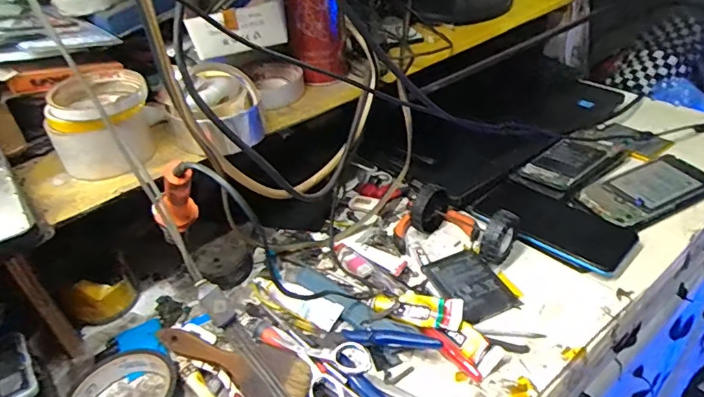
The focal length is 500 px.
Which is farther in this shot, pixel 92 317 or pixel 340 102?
pixel 340 102

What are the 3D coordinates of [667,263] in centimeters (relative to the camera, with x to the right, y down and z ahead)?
(32.2, 6.6, 51.1)

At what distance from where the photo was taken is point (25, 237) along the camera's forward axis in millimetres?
360

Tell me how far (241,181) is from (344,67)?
0.725 feet

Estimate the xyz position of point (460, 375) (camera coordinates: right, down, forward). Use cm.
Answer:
(9.2, 15.0, 42.7)

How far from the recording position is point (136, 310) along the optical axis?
21.29 inches

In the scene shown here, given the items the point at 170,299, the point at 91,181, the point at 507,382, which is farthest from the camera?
the point at 170,299

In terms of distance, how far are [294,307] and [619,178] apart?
42.2 cm

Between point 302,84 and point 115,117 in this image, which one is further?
point 302,84

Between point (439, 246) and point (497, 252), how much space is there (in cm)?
7.4

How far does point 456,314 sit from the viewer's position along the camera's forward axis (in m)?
0.447

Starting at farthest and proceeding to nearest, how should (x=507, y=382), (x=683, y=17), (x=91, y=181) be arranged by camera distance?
(x=683, y=17)
(x=91, y=181)
(x=507, y=382)

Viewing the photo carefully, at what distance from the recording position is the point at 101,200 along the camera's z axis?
1.475 ft

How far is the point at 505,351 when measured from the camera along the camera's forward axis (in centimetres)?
43.2

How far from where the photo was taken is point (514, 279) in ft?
1.677

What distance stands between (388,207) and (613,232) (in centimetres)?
25.5

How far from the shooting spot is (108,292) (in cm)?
50.6

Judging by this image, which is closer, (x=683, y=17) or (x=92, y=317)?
(x=92, y=317)

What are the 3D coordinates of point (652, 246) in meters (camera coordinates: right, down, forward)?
(0.319, 0.051, 0.533)

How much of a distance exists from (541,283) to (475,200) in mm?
142

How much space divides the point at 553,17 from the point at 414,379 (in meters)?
0.650

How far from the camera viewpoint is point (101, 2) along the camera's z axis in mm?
532

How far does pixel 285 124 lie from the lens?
542 mm
